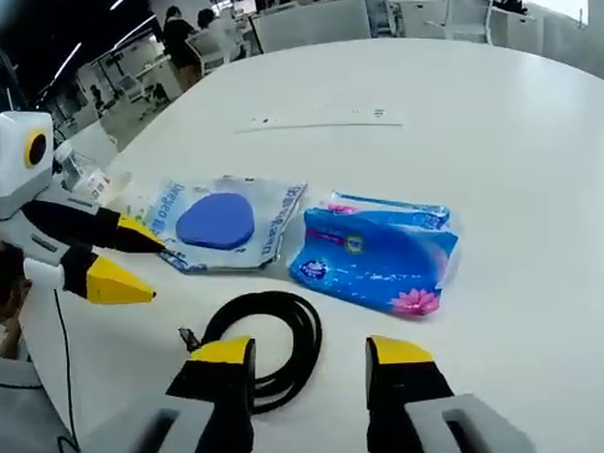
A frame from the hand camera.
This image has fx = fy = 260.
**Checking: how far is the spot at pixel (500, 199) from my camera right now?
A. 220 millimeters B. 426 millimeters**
A. 220 millimeters

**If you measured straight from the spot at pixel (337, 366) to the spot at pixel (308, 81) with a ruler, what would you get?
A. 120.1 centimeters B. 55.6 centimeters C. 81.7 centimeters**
B. 55.6 centimeters

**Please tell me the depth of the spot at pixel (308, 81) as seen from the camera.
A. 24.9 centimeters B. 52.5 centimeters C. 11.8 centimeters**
B. 52.5 centimeters

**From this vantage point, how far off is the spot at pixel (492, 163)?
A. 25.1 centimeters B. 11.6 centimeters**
A. 25.1 centimeters

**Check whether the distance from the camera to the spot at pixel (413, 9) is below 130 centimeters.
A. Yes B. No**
B. No

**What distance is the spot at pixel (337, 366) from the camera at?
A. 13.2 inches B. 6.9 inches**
B. 6.9 inches

